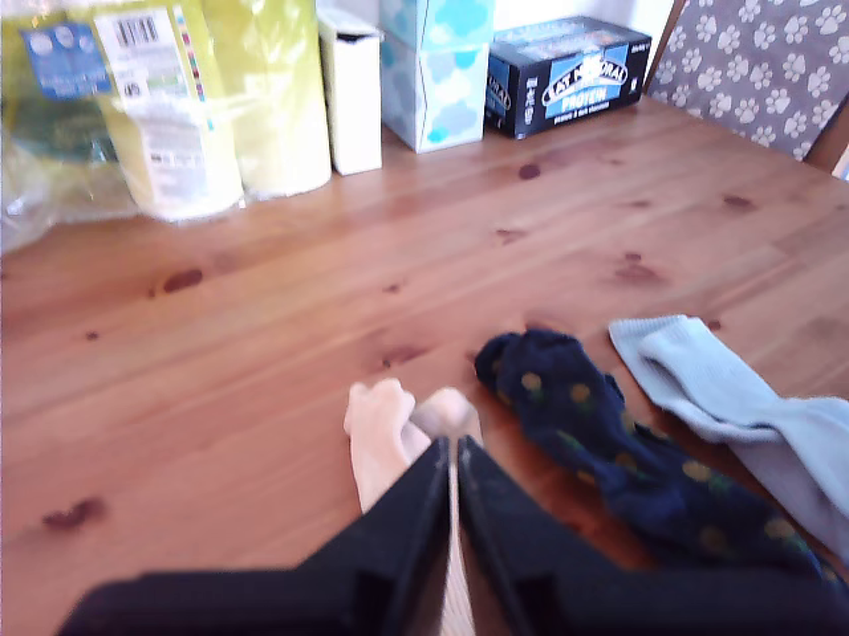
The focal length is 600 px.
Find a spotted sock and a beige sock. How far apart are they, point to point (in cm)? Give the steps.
Spotted sock: pixel (597, 439), depth ~ 37.3 cm
Beige sock: pixel (386, 424), depth ~ 36.6 cm
Difference across the image ~ 13.1 cm
Depth difference = 37.3 - 36.6 = 0.7 cm
Distance = sqrt(difference across the image**2 + depth difference**2) = sqrt(13.1**2 + 0.7**2) = 13.1 cm
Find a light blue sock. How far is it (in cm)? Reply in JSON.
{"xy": [730, 399], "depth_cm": 43.0}
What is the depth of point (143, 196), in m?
0.603
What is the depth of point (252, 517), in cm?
36.9
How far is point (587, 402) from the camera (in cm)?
39.3
